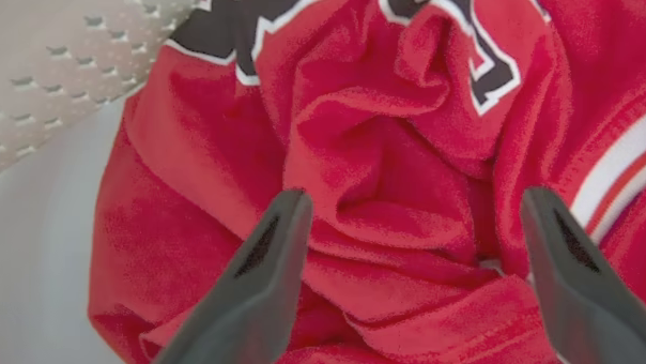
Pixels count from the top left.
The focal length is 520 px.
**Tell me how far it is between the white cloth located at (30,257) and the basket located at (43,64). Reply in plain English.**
7.8 cm

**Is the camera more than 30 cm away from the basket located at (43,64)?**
No.

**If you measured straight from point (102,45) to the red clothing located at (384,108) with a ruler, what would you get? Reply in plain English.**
It comes to 10.3 cm.

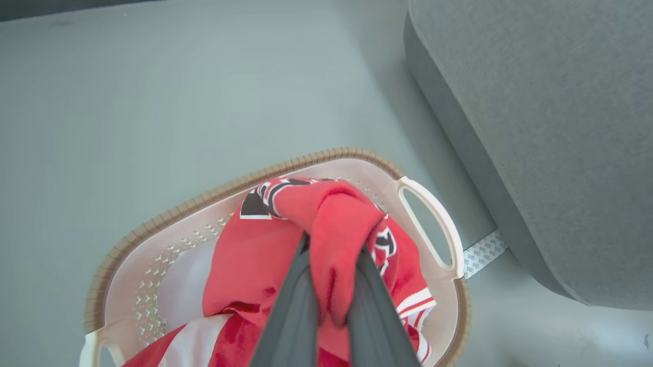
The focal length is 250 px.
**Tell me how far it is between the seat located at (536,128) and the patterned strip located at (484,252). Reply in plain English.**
25.1 cm

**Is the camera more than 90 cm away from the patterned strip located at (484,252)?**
No.

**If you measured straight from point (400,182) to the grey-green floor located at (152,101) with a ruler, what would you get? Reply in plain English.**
It comes to 38.2 cm.

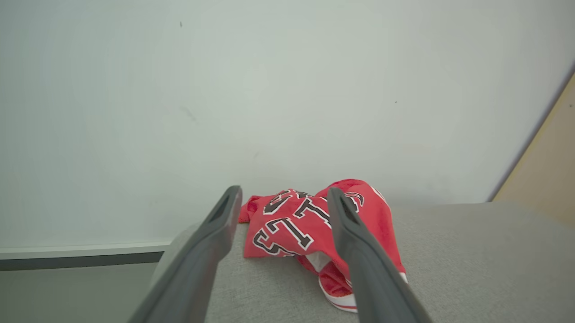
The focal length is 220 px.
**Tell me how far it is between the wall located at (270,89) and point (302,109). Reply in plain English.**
9.2 cm

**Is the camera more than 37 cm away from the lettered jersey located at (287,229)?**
No.

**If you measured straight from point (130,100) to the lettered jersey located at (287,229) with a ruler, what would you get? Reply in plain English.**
It comes to 42.0 cm.

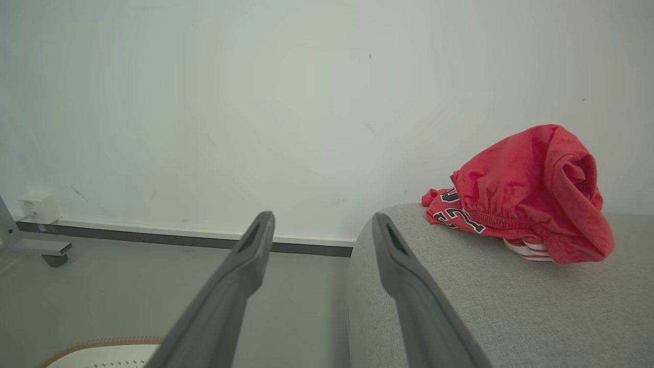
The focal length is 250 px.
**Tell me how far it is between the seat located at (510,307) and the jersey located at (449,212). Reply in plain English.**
15.5 cm

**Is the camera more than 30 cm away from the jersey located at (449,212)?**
Yes.

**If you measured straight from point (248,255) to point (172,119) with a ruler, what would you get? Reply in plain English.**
It comes to 73.3 cm.

